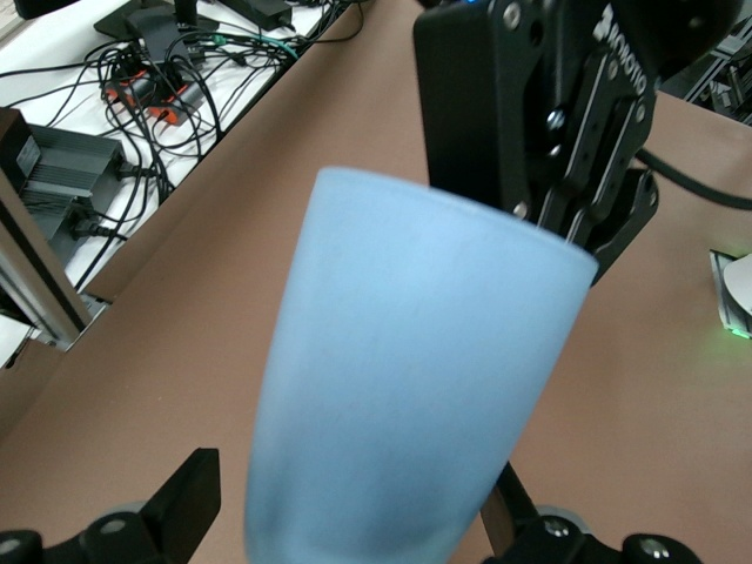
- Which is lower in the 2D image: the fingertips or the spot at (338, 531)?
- The spot at (338, 531)
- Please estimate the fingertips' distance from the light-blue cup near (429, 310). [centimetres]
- About 9.6 cm
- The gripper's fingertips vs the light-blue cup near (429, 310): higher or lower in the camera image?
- Lower
